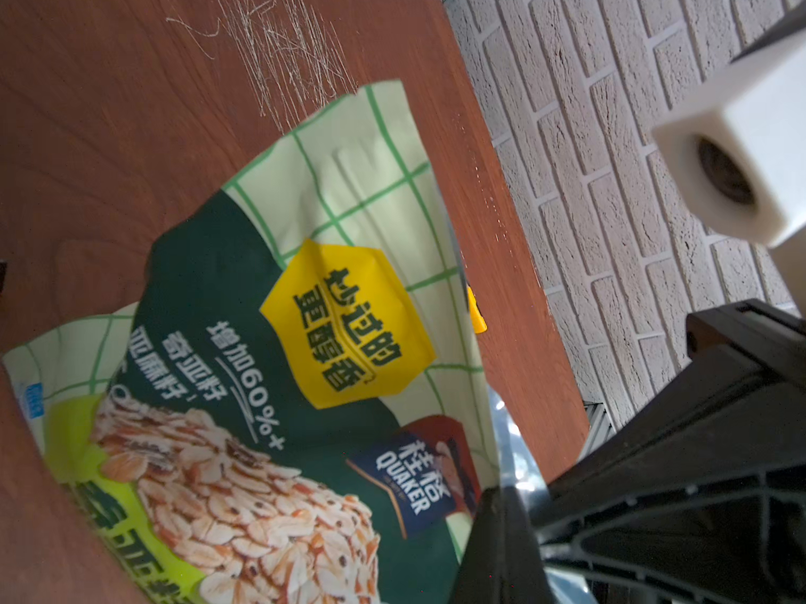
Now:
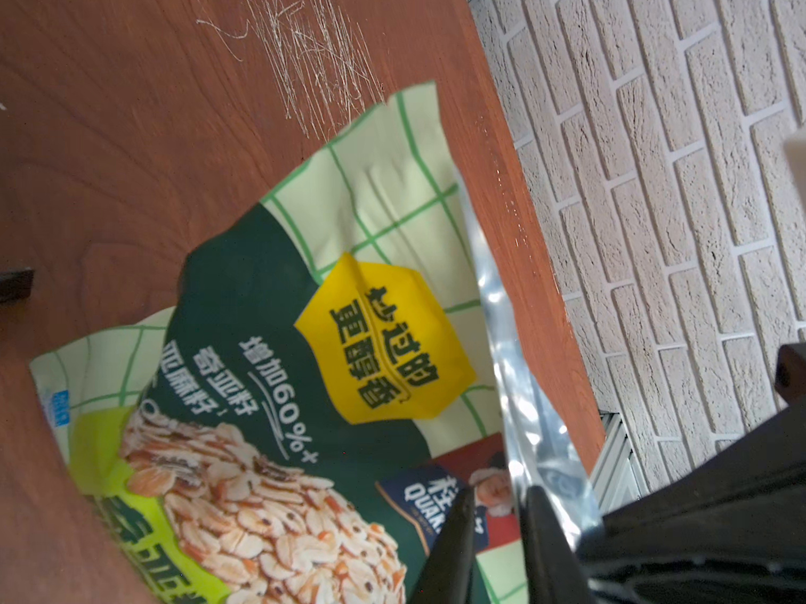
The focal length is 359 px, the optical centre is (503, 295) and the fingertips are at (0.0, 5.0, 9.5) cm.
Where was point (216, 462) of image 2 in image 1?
[188, 446]
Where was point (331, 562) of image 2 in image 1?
[307, 535]
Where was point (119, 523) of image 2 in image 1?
[94, 509]
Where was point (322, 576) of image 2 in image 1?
[297, 552]
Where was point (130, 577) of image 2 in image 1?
[111, 567]
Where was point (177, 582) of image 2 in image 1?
[151, 569]
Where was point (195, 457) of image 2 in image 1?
[166, 443]
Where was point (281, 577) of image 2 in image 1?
[256, 555]
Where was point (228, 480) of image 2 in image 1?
[202, 462]
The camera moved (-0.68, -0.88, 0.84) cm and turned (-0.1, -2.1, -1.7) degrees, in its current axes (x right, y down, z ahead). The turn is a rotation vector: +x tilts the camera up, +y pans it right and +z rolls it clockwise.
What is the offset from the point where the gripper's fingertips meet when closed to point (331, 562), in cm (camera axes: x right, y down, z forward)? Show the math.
Match in image 1: (307, 535)
Lens distortion: small
Without the rotation = (307, 535) rotated by (0.1, 2.1, 1.7) degrees = (317, 524)
Shift in y = 524 - 562 = -38 px
Pixels from centre = 524 - 295 = 229 px
Depth = (focal length × move down - pixels from centre × move ahead) / shift = (359 × (-0.88) - 229 × 0.84) / (-38) = (-315.92 - 192.36) / (-38) = -508.28 / (-38) = 13.4 cm
Right of the camera ≈ -6.4 cm
Down from the camera ≈ 9.3 cm
From the fingertips = (right, down, depth) - fingertips = (-6.4, 9.3, 13.4) - (0.0, 5.0, 9.5) = (-6.4, 4.3, 3.9) cm
Is that point where the fingertips would close? no
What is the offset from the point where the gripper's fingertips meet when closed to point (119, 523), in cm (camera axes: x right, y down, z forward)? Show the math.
Match in image 1: (94, 509)
Lens distortion: small
Without the rotation = (94, 509) rotated by (0.1, 2.1, 1.7) degrees = (118, 488)
Shift in y = 488 - 523 = -35 px
Pixels from centre = 488 - 295 = 193 px
Depth = (focal length × move down - pixels from centre × move ahead) / shift = (359 × (-0.88) - 193 × 0.84) / (-35) = (-315.92 - 162.12) / (-35) = -478.04 / (-35) = 13.7 cm
Right of the camera ≈ -14.8 cm
Down from the camera ≈ 8.2 cm
From the fingertips = (right, down, depth) - fingertips = (-14.8, 8.2, 13.7) - (0.0, 5.0, 9.5) = (-14.8, 3.2, 4.2) cm
Is that point where the fingertips would close? no
